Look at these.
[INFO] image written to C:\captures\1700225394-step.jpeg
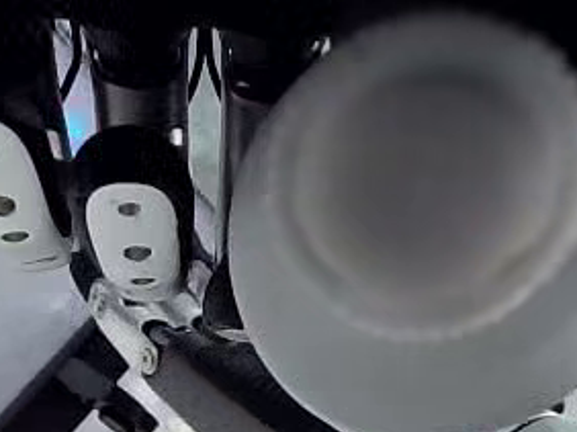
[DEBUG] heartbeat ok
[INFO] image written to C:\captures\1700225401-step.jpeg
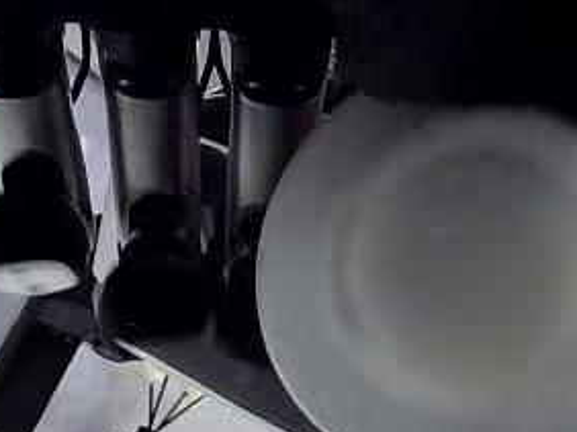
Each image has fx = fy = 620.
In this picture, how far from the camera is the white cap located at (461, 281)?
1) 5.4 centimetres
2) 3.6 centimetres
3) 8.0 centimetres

1

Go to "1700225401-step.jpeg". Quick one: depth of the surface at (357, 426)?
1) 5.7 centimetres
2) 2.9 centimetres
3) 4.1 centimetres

1

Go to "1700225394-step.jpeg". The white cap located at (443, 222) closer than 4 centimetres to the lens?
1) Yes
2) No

2

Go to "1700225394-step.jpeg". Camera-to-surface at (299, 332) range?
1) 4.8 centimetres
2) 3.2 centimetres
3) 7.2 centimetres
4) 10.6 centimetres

3

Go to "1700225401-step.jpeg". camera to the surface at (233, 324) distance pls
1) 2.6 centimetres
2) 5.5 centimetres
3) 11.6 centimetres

3

